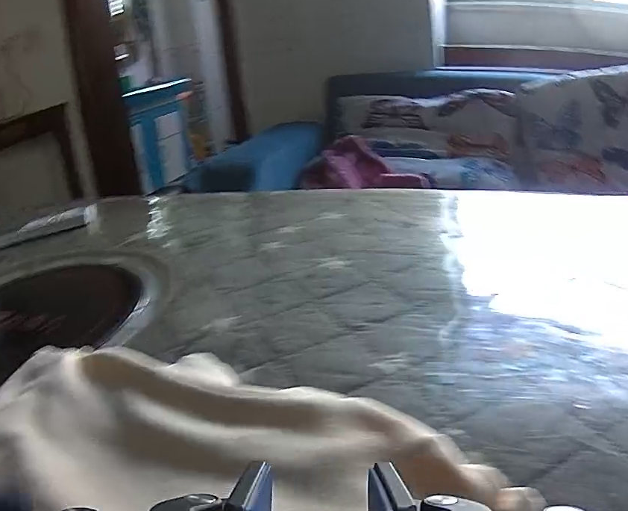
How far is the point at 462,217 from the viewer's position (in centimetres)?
53.0

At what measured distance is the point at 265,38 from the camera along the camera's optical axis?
82.02 inches

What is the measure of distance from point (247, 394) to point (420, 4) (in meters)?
1.971

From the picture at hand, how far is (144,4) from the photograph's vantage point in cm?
379.2

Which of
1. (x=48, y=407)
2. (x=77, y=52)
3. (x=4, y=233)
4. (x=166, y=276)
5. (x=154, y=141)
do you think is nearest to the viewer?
(x=48, y=407)

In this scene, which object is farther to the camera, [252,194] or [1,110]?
[1,110]

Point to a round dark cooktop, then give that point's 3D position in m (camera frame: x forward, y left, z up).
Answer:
[35,325], at (0.427, 0.237, -0.052)

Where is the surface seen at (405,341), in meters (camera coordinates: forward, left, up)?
(0.337, -0.057, -0.053)

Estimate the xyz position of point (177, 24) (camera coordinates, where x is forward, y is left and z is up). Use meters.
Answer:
(4.137, 1.085, 1.903)

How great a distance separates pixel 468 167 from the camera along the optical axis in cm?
166.7

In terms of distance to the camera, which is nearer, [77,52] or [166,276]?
[166,276]

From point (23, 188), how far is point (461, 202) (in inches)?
103.12

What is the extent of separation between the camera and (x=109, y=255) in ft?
1.822

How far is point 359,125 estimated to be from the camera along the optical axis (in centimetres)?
186.3

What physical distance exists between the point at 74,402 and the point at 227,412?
0.290 ft

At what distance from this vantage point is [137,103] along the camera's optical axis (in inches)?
118.62

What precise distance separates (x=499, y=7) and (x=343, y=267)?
2.351 metres

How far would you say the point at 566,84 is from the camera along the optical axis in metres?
1.634
